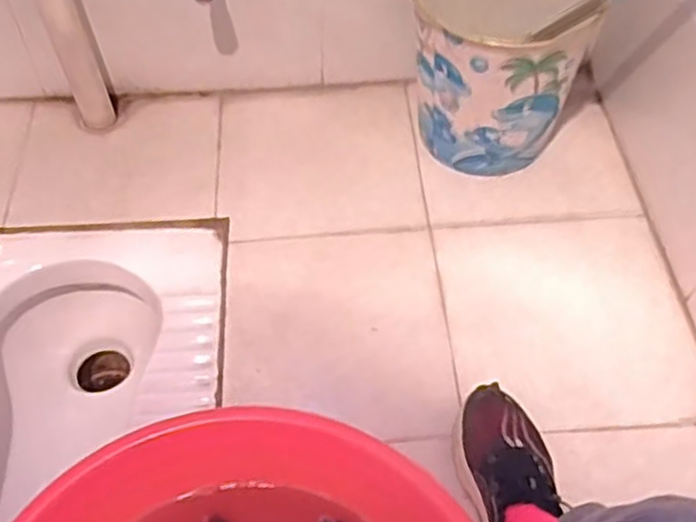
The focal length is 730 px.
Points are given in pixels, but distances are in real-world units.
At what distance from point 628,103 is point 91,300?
2.908 feet

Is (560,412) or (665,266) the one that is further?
(665,266)

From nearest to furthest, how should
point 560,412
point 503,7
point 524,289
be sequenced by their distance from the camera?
point 560,412 → point 524,289 → point 503,7

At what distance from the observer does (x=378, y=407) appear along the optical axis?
0.90m

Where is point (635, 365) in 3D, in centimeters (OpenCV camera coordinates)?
(35.4, 12.9, 91.8)

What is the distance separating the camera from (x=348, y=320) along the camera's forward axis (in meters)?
0.96

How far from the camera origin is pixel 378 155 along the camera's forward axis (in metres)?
1.13

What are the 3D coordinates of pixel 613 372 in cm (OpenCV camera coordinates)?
(32.5, 13.7, 91.0)

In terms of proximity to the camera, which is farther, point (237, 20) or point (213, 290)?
point (237, 20)

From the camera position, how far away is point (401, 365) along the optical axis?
92.6 centimetres

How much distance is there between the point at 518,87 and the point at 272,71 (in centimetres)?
44.3

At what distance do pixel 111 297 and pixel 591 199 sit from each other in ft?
2.47

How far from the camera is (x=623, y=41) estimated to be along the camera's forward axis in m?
1.11

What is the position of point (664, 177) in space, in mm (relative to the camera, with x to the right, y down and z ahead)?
(430, -114, 1005)

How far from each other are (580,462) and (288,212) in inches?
20.36

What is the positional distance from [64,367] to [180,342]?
252 mm

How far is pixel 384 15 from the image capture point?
3.672ft

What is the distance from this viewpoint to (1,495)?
94.4 cm

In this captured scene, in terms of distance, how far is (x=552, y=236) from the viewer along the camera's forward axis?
3.417 feet

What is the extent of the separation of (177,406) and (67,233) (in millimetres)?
341

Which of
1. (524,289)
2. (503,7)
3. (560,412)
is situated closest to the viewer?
(560,412)

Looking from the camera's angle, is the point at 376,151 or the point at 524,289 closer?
the point at 524,289

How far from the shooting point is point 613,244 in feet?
3.38
